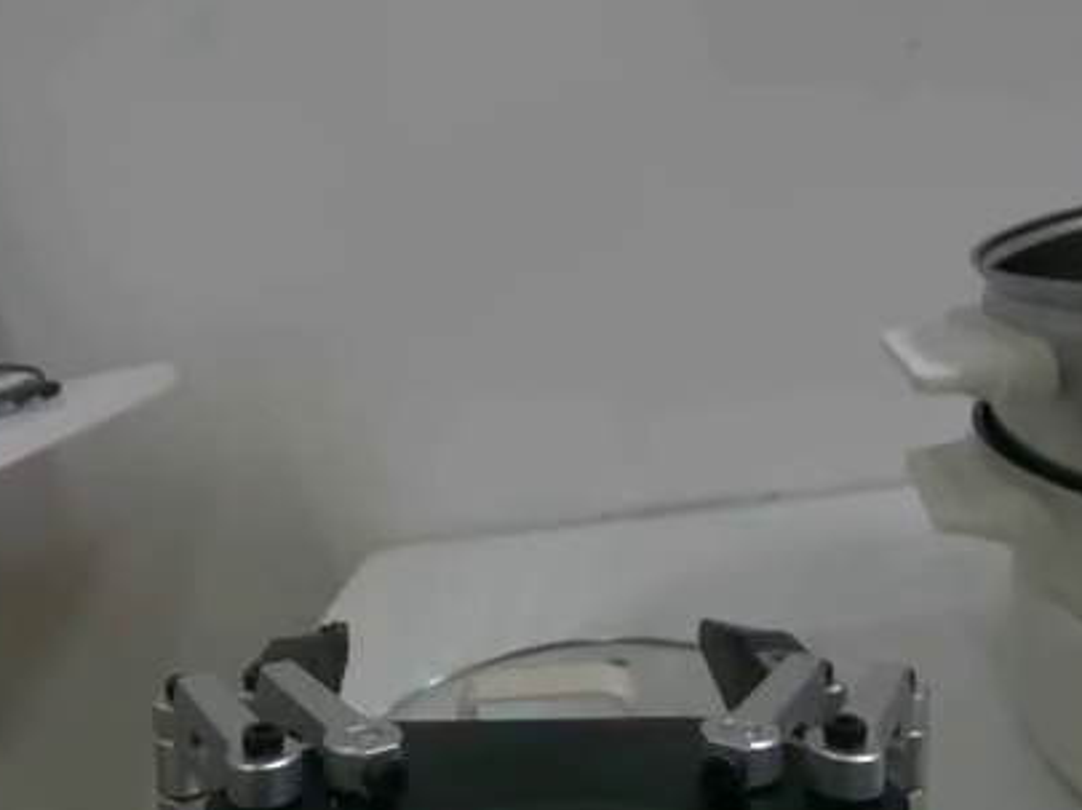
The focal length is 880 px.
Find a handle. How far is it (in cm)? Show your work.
Position in the image: (963, 356)
Endpoints: (890, 354), (1051, 354)
Apparent size = 1051 - 890 = 161 px
True size ~ 5.8 cm
Depth = focal length * true size / apparent size = 880 * 5.8 / 161 = 31.7 cm
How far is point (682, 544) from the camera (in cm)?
67.0
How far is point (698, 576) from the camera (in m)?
0.617
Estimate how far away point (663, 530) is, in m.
0.698
